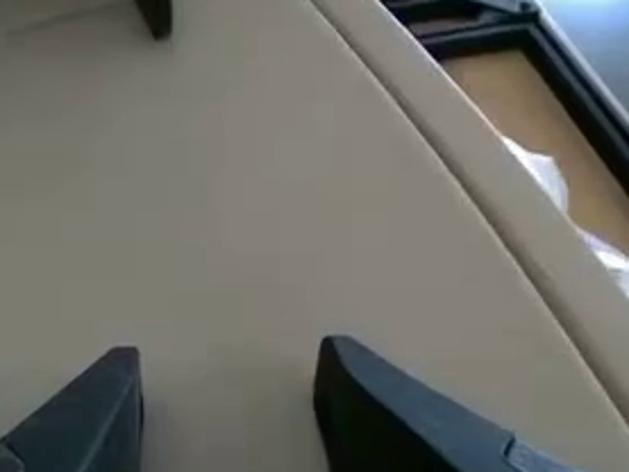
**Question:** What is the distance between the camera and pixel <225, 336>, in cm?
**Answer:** 10.9 cm

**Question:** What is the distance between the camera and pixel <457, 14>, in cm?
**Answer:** 65.0 cm

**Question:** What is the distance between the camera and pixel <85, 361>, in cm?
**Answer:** 10.5 cm

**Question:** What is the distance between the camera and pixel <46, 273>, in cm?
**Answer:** 11.5 cm

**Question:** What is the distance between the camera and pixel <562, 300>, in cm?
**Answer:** 11.4 cm

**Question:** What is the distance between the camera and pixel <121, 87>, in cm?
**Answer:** 14.0 cm

